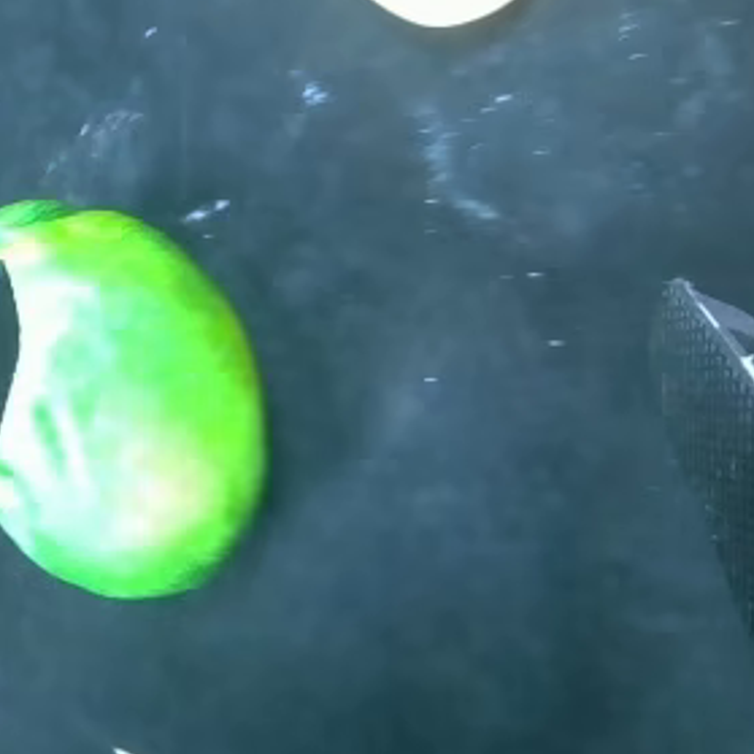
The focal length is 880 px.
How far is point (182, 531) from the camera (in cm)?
16.3
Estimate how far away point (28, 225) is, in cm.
16.2
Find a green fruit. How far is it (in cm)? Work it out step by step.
Position in the image: (120, 493)
Opposite edges: (92, 212), (139, 596)
Apparent size = √((139 − 92)² + (596 − 212)²) = 387 px
Physical size ≈ 7.4 cm
Distance = focal length × physical size / apparent size = 880 × 7.4 / 387 = 16.8 cm
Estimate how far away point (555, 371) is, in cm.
20.7
